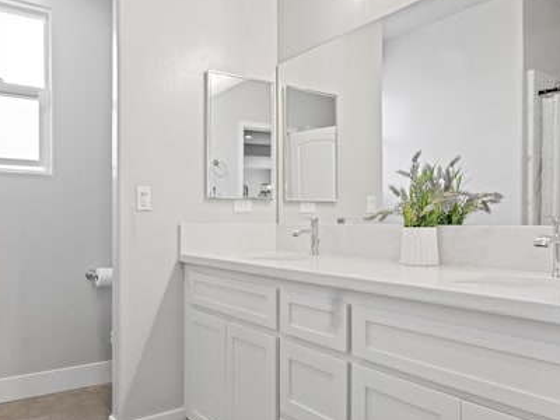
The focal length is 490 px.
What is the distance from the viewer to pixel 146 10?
2331 millimetres

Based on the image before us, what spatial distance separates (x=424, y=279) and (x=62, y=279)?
7.96 feet

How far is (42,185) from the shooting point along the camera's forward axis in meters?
2.99

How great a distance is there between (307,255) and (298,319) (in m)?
0.84

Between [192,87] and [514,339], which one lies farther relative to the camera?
[192,87]

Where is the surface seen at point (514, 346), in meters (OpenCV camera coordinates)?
(0.50, 0.29, 1.03)

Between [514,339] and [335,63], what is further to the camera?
[335,63]

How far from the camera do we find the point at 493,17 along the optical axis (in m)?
1.81

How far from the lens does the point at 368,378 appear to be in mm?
1360

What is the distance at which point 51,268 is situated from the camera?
3.00 meters

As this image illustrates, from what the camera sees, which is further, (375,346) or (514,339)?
(375,346)

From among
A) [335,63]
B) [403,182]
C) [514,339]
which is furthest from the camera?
[335,63]

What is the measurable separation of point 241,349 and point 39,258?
66.5 inches

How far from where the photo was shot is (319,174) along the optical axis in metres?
2.55

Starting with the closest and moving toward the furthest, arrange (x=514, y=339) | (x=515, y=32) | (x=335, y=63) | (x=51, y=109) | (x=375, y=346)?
(x=514, y=339)
(x=375, y=346)
(x=515, y=32)
(x=335, y=63)
(x=51, y=109)

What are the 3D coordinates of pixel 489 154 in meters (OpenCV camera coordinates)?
(0.76, -0.20, 1.78)

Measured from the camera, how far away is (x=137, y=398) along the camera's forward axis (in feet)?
7.45

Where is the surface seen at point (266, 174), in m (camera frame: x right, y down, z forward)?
(-0.07, -0.20, 2.74)

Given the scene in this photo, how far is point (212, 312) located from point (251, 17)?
1617mm

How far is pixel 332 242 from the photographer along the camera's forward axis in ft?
8.03

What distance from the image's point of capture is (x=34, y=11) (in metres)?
3.02

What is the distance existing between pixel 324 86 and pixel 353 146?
15.4 inches

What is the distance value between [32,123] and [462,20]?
250 cm
